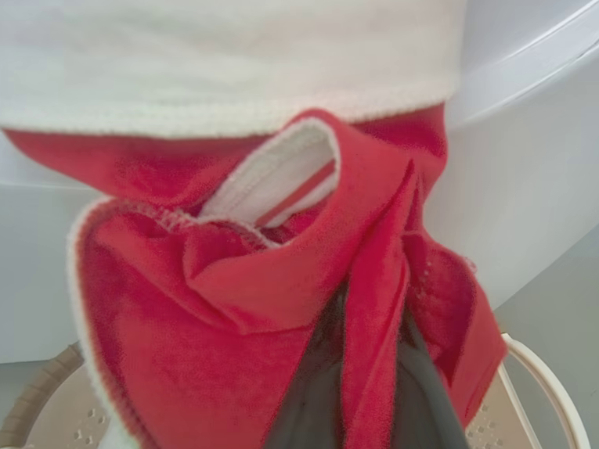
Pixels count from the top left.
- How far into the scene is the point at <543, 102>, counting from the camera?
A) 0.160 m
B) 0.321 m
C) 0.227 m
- A) 0.160 m
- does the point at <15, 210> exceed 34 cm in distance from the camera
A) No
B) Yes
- A) No
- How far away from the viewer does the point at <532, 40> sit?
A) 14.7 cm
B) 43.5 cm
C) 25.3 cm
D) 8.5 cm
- A) 14.7 cm
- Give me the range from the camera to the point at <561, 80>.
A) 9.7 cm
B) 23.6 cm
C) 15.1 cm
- C) 15.1 cm
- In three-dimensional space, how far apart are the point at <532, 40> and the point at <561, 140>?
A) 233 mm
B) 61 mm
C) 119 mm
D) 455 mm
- B) 61 mm
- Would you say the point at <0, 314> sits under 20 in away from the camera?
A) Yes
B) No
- A) Yes
